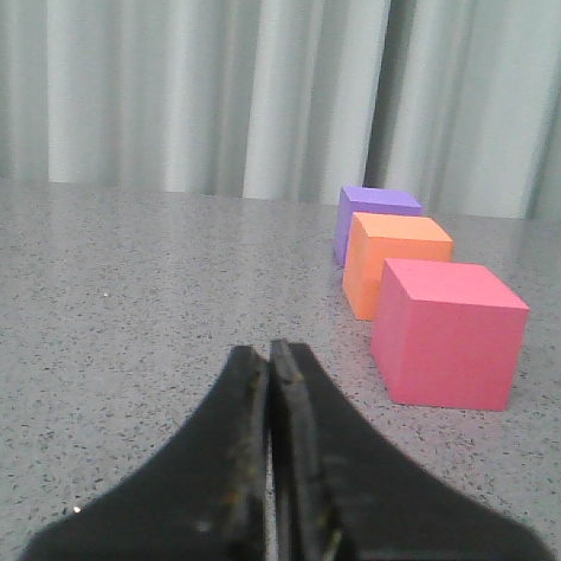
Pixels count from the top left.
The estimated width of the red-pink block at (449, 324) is 8.4 centimeters.
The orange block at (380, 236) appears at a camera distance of 38.5 centimeters.
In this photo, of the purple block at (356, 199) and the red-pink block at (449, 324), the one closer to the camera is the red-pink block.
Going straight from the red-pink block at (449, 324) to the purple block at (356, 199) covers 21.5 centimeters.
